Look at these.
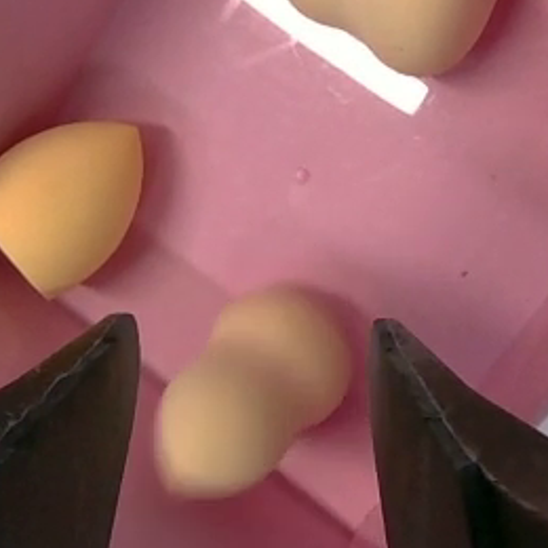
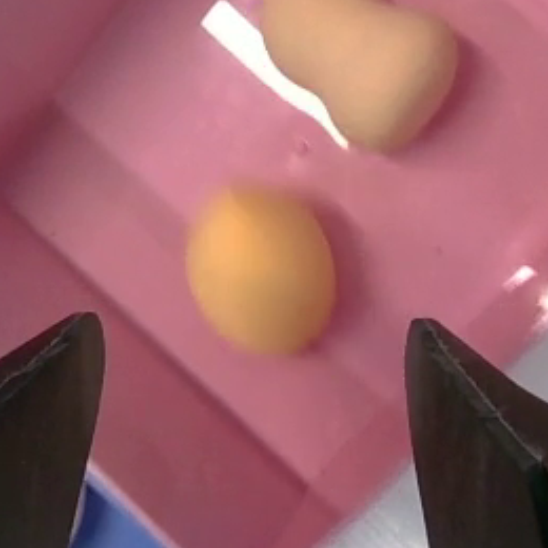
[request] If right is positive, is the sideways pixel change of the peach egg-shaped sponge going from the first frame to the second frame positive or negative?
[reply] positive
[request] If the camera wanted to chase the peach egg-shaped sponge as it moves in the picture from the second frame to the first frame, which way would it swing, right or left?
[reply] left
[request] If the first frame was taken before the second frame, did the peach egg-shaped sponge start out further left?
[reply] yes
